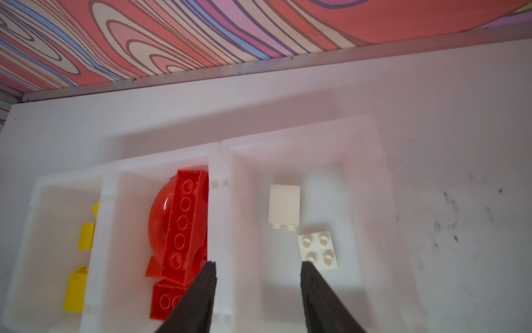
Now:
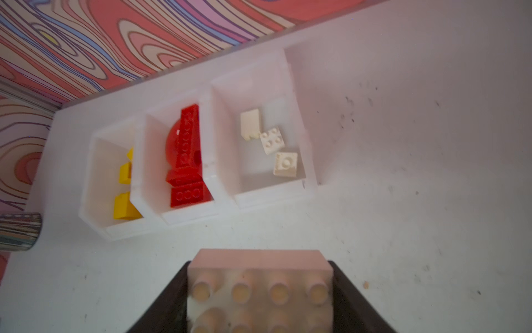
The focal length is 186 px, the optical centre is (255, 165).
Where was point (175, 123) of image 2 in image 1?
[167, 184]
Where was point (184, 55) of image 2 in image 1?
[188, 62]
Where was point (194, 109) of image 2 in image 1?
[200, 175]
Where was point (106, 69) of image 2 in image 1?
[77, 63]
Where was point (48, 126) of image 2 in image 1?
[3, 121]
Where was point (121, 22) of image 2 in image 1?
[96, 6]
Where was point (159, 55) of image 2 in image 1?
[152, 56]
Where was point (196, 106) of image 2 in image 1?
[203, 172]
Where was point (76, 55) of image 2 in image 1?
[33, 40]
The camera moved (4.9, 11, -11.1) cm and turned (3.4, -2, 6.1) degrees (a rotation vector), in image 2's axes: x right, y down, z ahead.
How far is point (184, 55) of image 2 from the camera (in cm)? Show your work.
Match in image 1: (188, 62)
Lens distortion: small, but non-square pixels can throw off triangulation
Depth by eye ~ 44.1 cm
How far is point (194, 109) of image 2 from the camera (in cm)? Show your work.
Match in image 1: (200, 175)
Lens distortion: small
With the camera's turn undone = (200, 175) rotated by (-3.4, 2, -6.1) degrees = (209, 191)
Disparity in y = 191 - 109 = 82 px
Pixels from centre = 191 - 165 = 26 px
Depth = (focal length * move down - pixels from centre * move ahead) / disparity = (186 * 11 - 26 * (-11.1)) / 82 = (2046 - (-288.6)) / 82 = 2334.6 / 82 = 28.5 cm
